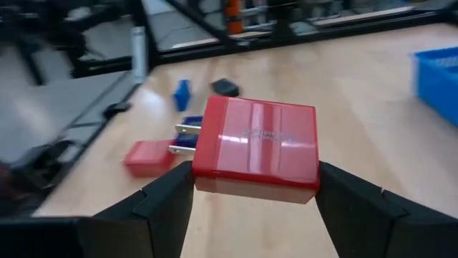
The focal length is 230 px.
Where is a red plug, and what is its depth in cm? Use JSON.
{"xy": [256, 162], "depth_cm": 9.7}
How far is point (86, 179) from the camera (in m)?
0.321
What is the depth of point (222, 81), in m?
0.459
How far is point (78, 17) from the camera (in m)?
0.676
